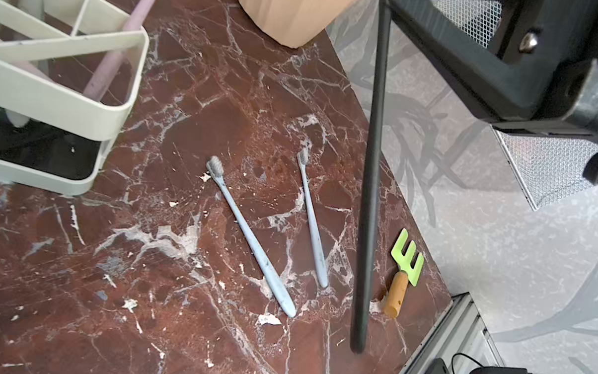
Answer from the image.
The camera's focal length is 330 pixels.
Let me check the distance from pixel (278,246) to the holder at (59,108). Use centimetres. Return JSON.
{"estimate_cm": 24.6}
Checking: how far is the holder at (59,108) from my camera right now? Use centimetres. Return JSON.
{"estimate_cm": 20.8}
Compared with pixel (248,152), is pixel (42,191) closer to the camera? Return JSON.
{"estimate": true}
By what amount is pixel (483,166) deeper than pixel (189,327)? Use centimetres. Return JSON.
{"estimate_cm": 32.7}
